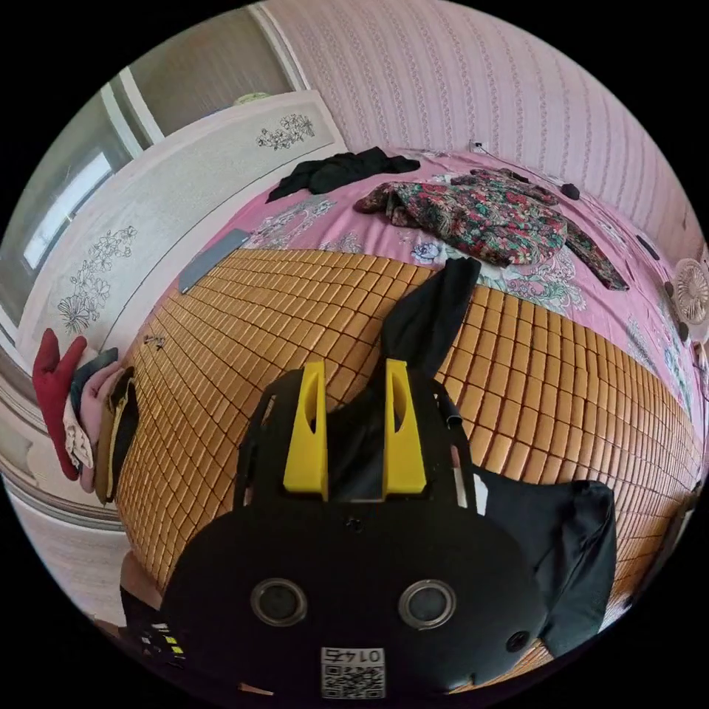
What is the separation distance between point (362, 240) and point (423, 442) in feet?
1.19

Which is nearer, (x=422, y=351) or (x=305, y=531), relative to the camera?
(x=305, y=531)

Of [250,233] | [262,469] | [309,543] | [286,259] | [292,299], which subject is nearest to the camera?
[309,543]

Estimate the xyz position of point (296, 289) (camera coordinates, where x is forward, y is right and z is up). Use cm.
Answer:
(31.0, -9.4, 11.5)

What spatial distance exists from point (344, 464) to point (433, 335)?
16.1 cm

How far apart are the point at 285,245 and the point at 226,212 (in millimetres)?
486

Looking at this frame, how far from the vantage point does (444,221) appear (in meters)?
0.28

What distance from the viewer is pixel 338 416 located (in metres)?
0.20

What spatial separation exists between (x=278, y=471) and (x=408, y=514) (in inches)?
1.70

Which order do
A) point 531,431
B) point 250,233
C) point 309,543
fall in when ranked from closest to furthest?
point 309,543 → point 531,431 → point 250,233

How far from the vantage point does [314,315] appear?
27.1cm

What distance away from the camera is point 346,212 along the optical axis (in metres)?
0.41

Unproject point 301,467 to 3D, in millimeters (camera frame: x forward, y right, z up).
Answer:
(63, -18, -35)

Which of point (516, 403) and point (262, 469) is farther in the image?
point (516, 403)

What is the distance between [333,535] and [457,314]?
9.59 inches

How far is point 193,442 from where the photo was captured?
0.735ft

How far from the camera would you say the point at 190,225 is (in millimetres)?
489

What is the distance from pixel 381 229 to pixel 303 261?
0.16 meters

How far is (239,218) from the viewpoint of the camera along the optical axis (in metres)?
0.60

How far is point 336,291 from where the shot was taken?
0.28 m

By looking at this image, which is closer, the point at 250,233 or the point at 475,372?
the point at 475,372

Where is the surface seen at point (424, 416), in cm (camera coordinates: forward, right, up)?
(7.9, 2.8, -2.2)

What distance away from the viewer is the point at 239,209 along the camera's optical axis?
0.61 m
